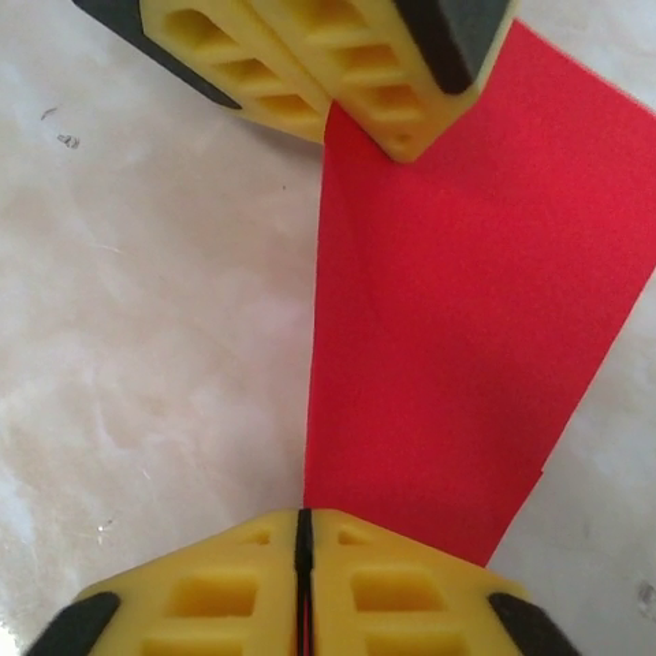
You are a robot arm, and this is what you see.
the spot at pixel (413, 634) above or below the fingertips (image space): below
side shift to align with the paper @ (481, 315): 1.7 in right
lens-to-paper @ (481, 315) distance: 5.2 in
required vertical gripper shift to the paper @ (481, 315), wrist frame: 0.8 in up
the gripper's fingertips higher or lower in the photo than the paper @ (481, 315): lower
